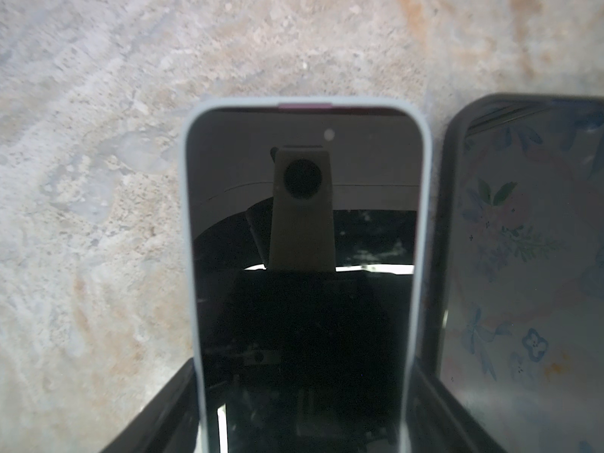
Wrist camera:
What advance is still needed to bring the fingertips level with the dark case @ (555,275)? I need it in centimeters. ~0.9 cm
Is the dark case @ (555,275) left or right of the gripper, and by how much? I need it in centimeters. Right 8.9 cm
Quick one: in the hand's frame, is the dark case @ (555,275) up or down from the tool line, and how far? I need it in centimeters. Up 3.4 cm
